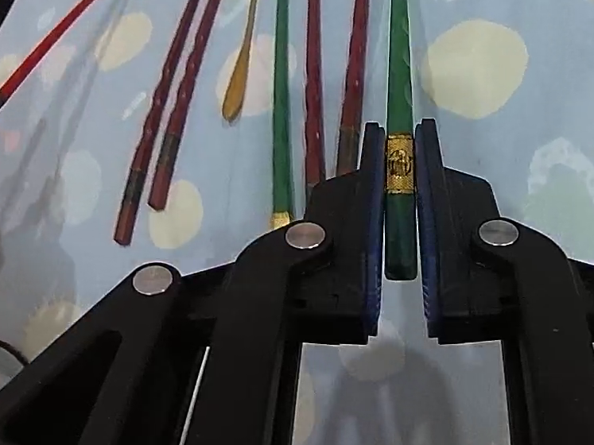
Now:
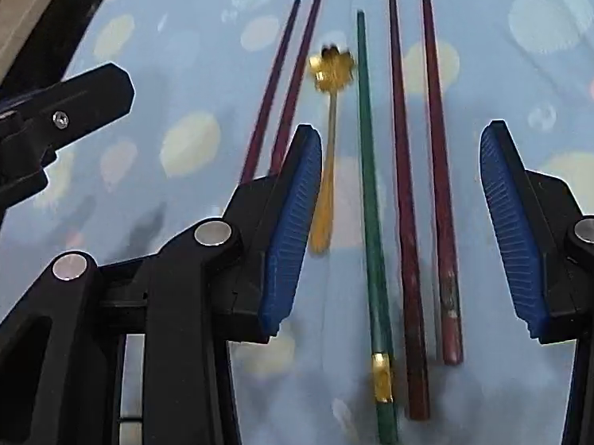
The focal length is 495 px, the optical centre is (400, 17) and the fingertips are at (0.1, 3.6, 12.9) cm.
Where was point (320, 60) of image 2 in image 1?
out of view
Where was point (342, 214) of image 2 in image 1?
[254, 84]
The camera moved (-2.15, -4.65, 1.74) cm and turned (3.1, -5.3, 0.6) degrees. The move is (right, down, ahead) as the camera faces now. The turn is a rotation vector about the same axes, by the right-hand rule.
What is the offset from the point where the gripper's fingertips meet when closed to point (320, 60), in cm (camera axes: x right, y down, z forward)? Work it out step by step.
Match in image 1: out of view, so can't triangulate
Depth ~ 28.0 cm
Right of the camera = (x - centre x) * depth / focal length = (320 - 400) * 28.0 / 495 = -4.5 cm
Down from the camera = (y - centre y) * depth / focal length = (60 - 17) * 28.0 / 495 = 2.4 cm
Offset = (right, down, depth) - fingertips = (-4.5, 2.4, 28.0) - (0.1, 3.6, 12.9) = (-4.6, -1.2, 15.1) cm
Is that point where the fingertips would close? no
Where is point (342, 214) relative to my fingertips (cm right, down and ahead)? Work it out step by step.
Match in image 1: (254, 84)
Lens distortion: too large to triangulate
Depth ~ 21.9 cm
Right of the camera ~ -2.7 cm
Down from the camera ~ 9.3 cm
Offset = (right, down, depth) - fingertips = (-2.7, 9.3, 21.9) - (0.1, 3.6, 12.9) = (-2.8, 5.7, 9.0) cm
Is that point where the fingertips would close? no
